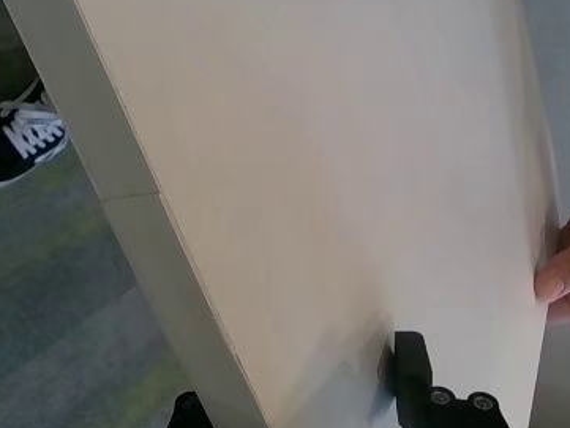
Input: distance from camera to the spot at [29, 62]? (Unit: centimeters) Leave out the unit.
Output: 101.6
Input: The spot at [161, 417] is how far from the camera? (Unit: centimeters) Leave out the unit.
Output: 118.0
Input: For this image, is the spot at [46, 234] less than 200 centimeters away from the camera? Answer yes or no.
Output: Yes.
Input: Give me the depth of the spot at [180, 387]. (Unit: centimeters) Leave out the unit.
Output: 123.5
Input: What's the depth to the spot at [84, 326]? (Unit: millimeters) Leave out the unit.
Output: 1054
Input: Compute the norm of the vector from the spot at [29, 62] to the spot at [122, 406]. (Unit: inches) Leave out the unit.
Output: 24.0
